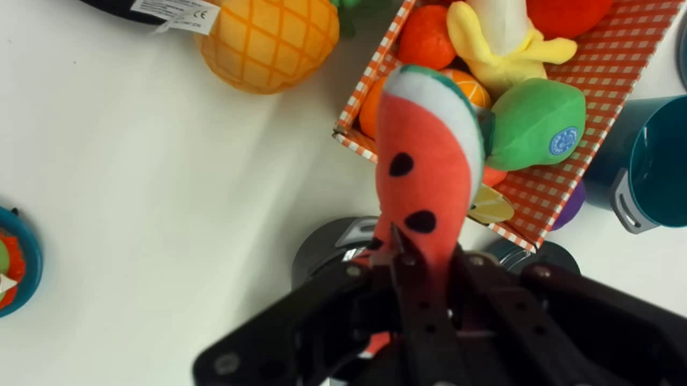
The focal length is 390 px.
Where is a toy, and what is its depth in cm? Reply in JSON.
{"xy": [270, 41], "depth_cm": 25.0}
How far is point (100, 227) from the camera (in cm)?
32.2
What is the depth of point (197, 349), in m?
0.355
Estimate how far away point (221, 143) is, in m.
0.329
